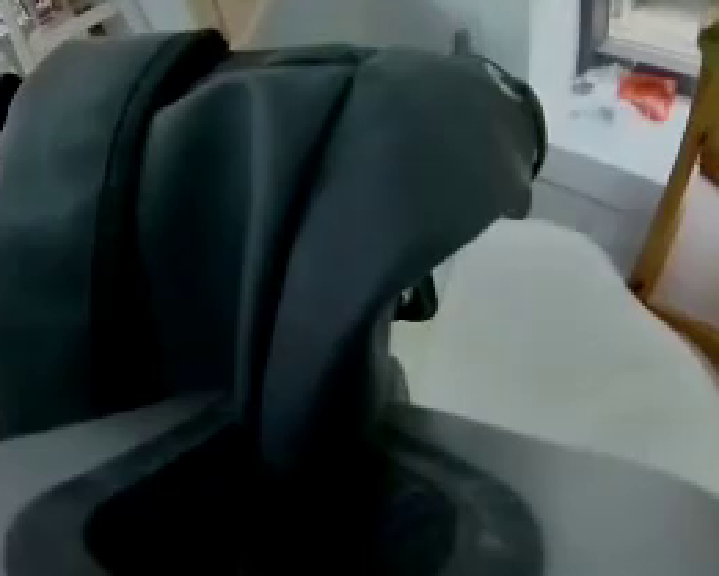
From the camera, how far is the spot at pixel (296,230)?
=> Around 8.8 centimeters
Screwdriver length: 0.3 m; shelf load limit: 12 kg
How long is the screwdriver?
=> 0.3 m
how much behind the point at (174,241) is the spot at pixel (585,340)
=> Around 37.1 centimeters
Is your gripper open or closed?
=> Closed on dark material, as far as I can see
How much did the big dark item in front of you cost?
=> I can't tell its price from the photo.
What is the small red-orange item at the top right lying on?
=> A white surface
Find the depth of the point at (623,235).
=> Around 75.3 centimeters
